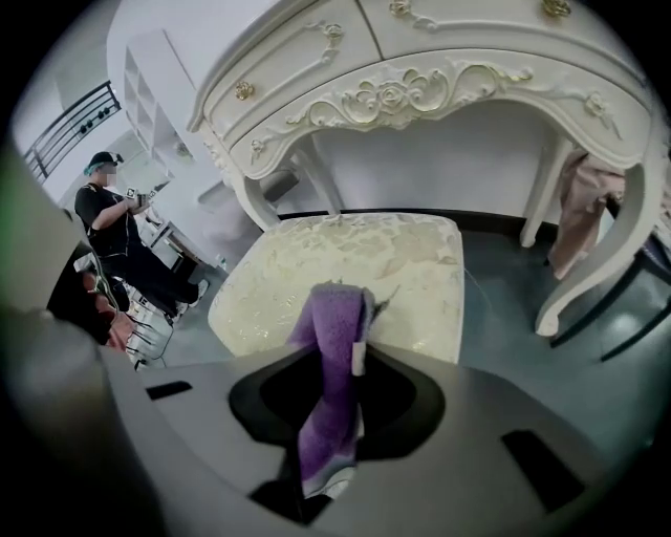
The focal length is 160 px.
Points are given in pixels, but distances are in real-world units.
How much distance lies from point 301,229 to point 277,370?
21.6cm

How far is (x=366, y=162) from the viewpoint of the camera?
23.57 inches

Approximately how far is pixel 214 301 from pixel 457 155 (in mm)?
803

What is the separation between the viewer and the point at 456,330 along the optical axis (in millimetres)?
100

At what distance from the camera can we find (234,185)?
396 mm

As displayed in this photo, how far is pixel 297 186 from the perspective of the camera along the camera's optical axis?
858 mm

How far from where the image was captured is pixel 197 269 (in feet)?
5.17

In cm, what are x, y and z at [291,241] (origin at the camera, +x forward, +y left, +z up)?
(23.4, 7.2, 3.5)

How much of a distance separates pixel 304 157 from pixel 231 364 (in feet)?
2.44

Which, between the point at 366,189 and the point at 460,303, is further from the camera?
the point at 366,189

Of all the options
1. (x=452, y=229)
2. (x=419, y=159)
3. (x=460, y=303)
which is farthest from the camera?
(x=419, y=159)

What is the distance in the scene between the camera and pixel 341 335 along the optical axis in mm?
86

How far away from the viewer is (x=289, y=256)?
0.21 meters

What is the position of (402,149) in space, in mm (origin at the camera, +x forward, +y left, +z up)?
(498, -238, 437)

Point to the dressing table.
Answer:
(419, 85)

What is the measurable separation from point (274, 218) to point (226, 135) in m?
0.30

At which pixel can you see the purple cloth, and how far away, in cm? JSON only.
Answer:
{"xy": [332, 346], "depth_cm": 8.5}

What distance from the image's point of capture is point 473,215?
1.787ft

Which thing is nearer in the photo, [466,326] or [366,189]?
[466,326]
